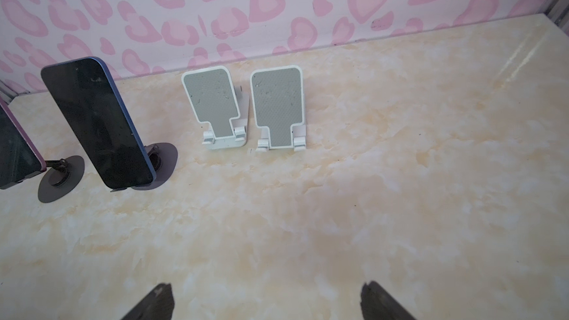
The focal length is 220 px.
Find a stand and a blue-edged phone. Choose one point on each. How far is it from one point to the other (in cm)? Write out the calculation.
Stand: at (62, 177), depth ≈ 37.0 cm
Blue-edged phone: at (80, 83), depth ≈ 23.6 cm
Difference in the image plane ≈ 17.3 cm
Depth difference = 37.0 − 23.6 = 13.4 cm
Straight-line distance = √(difference in the image plane² + depth difference²) = √(17.3² + 13.4²) = 21.9 cm
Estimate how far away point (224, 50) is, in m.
0.468
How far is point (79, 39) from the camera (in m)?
0.470
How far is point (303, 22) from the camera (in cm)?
41.6
